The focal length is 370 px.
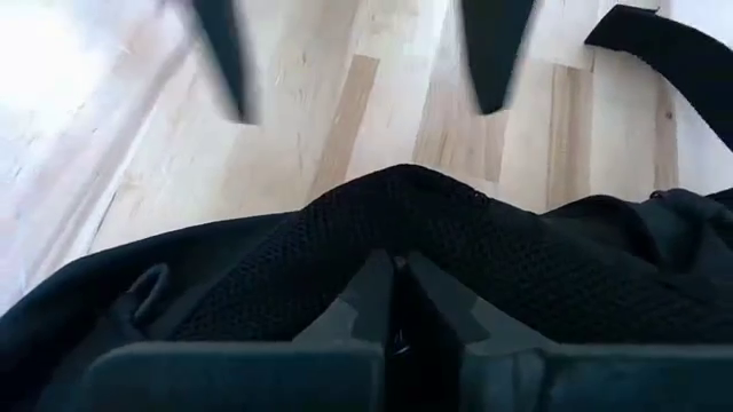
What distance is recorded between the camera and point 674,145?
18.0cm

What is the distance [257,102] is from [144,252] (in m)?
0.09

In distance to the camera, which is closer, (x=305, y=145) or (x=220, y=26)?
(x=220, y=26)

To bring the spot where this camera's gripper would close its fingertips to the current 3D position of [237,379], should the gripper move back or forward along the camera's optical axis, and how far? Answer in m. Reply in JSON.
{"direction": "back", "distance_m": 0.075}

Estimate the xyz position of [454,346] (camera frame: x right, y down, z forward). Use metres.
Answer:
(0.015, 0.024, 0.063)

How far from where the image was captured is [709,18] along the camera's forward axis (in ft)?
0.72

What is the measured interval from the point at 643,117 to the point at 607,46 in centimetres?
4.7

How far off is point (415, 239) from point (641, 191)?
0.14 metres

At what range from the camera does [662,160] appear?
0.18 m

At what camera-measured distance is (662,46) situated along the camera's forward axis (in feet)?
0.61

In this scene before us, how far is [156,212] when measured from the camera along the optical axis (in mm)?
174

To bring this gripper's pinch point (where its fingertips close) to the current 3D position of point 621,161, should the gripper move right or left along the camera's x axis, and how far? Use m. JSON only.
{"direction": "right", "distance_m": 0.116}

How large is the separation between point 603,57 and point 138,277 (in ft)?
0.85

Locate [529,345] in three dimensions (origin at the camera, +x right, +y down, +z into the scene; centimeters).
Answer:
(2.6, 2.2, 5.8)

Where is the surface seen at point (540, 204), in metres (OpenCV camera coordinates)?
(0.084, -0.001, 0.178)

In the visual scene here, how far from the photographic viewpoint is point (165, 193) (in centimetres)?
17.7

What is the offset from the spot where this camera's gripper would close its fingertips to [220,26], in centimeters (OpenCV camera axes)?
(-4.4, -6.0, -2.3)

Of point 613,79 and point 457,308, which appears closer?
point 457,308

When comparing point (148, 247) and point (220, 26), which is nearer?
point (220, 26)

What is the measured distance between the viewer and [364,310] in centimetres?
6.9

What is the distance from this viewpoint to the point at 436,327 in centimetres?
7.2

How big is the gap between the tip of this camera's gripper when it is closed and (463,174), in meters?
0.09

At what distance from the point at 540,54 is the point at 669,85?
0.07 metres

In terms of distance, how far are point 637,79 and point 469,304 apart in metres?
0.20

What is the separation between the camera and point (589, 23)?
0.711ft
